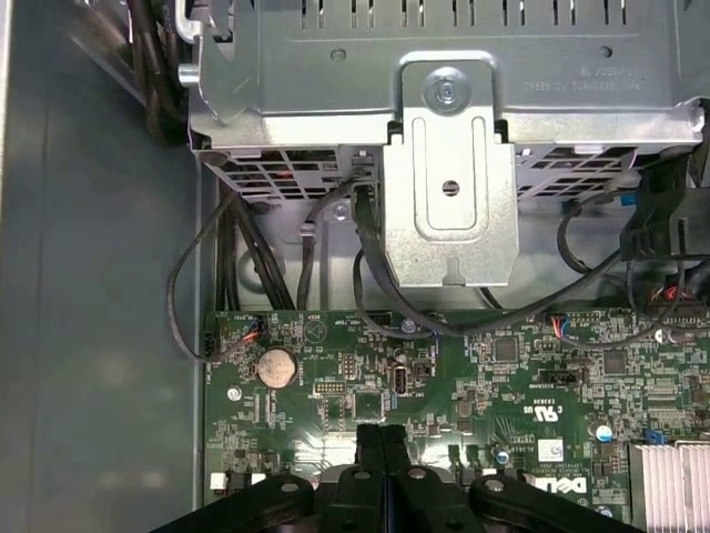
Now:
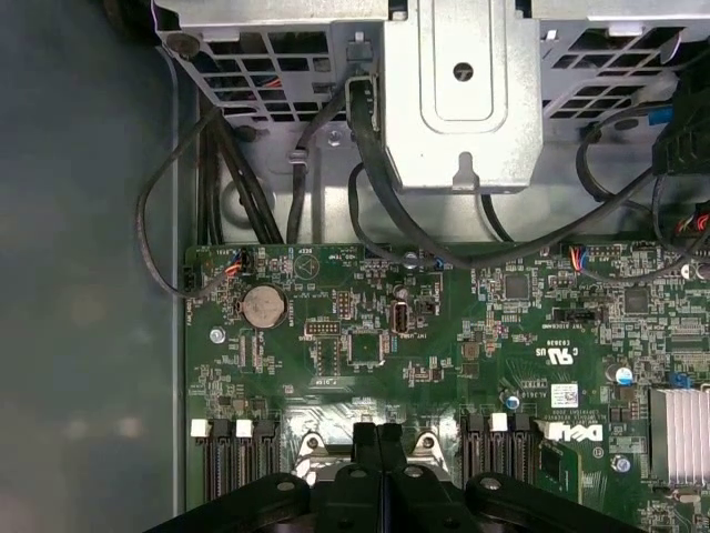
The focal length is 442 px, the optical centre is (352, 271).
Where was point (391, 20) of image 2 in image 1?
[389, 144]
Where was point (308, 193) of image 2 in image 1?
[317, 261]
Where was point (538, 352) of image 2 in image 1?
[526, 410]
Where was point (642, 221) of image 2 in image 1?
[620, 287]
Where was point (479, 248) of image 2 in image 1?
[471, 315]
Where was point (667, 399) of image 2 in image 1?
[643, 454]
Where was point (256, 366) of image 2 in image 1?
[269, 422]
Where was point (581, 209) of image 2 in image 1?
[565, 277]
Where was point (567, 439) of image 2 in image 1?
[553, 490]
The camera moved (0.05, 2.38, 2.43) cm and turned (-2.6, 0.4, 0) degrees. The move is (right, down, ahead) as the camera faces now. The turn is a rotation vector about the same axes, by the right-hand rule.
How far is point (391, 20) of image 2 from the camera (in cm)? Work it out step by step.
In image 1: (389, 144)
Lens distortion: small
Corrected for the turn = (389, 144) rotated by (2.6, -0.4, 0) degrees = (386, 122)
Shift in y = 122 − 20 = 102 px
Pixels from centre = 122 − 271 = -149 px
Depth = (focal length × move down − pixels from centre × move ahead) ÷ shift = (442 × 2.38 − (-149) × 2.43) ÷ 102 = (1051.96 − (-362.07)) ÷ 102 = 1414.03 ÷ 102 = 13.9 cm
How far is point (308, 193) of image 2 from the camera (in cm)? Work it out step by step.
In image 1: (317, 261)
Lens distortion: small
Corrected for the turn = (317, 261) rotated by (2.6, -0.4, 0) degrees = (314, 241)
Shift in y = 241 − 193 = 48 px
Pixels from centre = 241 − 271 = -30 px
Depth = (focal length × move down − pixels from centre × move ahead) ÷ shift = (442 × 2.38 − (-30) × 2.43) ÷ 48 = (1051.96 − (-72.9)) ÷ 48 = 1124.86 ÷ 48 = 23.4 cm
